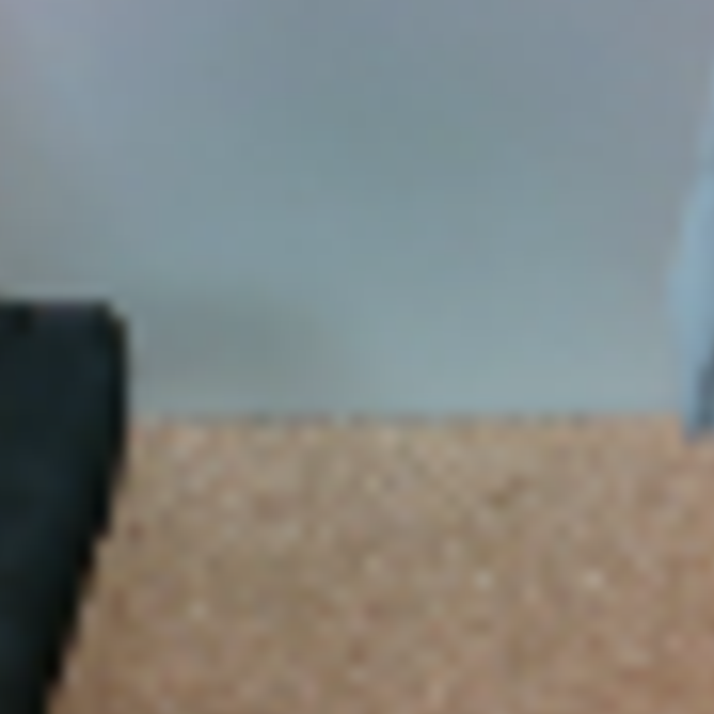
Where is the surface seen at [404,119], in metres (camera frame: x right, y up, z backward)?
(0.014, 0.069, -0.482)

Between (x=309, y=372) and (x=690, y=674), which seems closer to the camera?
(x=690, y=674)

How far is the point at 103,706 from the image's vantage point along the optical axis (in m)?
0.45

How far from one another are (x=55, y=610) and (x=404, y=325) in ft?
0.86

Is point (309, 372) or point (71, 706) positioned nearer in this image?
point (71, 706)

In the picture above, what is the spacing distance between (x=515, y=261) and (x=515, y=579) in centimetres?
9.7

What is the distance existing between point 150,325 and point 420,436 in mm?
93

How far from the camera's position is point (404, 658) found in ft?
1.50

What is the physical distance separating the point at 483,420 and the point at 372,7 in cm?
14.5

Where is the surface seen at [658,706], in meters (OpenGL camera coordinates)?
(0.079, -0.091, -0.438)

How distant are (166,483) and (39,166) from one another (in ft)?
0.35

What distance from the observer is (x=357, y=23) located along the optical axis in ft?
1.53

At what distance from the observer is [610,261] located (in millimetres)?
507

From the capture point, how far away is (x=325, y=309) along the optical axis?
1.703 ft

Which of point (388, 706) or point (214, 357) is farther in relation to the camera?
point (214, 357)

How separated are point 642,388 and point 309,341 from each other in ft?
0.35

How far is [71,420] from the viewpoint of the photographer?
304 mm

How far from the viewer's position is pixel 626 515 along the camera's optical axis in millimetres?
498

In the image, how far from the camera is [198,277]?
513 millimetres

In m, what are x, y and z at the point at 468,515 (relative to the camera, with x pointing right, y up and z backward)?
(0.033, -0.048, -0.503)

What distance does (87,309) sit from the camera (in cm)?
33.3
